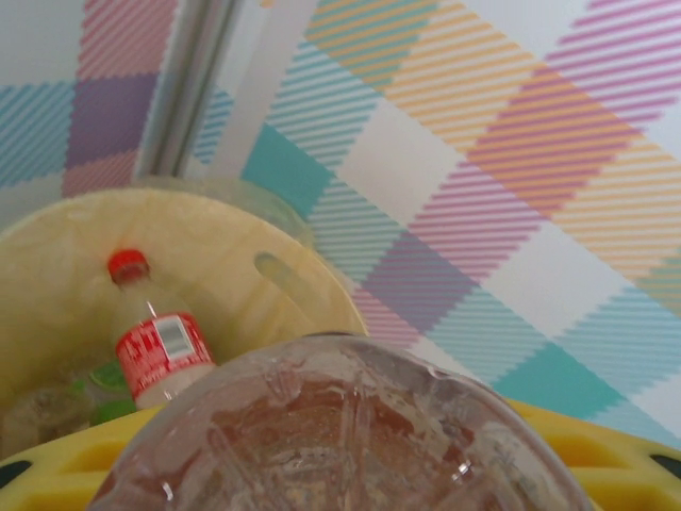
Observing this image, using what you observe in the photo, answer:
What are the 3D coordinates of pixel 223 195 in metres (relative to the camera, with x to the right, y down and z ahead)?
(-0.101, -0.056, 0.380)

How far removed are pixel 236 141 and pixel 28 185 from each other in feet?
0.616

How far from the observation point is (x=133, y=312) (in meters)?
0.318

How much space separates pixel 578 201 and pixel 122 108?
39.9 cm

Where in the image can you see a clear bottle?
[341,426]

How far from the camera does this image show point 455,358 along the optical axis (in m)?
0.446

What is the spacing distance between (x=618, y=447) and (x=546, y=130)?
31.1 cm

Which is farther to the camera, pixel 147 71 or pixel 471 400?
pixel 147 71

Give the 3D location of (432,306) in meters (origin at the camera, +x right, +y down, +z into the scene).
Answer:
(0.101, 0.051, 0.430)

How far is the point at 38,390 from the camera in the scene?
1.119ft

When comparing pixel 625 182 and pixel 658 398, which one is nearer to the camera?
pixel 625 182

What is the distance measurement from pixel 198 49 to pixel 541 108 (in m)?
0.297

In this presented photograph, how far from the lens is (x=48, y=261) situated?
0.957 feet

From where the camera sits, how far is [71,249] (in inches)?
12.44

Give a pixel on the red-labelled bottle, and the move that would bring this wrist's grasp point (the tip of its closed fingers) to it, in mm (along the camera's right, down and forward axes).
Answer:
(158, 346), offset (-126, 29, 203)

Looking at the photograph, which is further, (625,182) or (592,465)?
(625,182)

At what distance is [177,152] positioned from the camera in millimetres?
448

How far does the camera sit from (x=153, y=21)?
1.109 ft

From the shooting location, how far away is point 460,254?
39.4 cm
